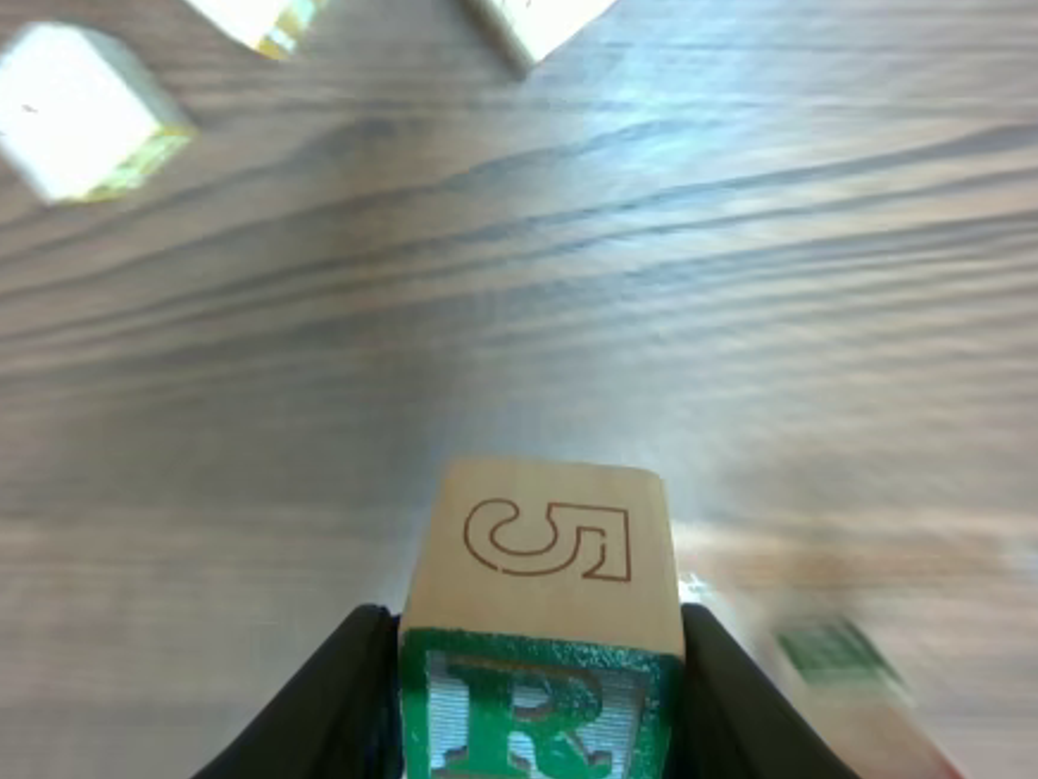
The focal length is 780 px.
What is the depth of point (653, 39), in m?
0.207
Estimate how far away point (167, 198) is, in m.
0.217
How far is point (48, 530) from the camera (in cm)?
24.5
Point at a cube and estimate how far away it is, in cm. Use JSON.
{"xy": [541, 620], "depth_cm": 8.2}
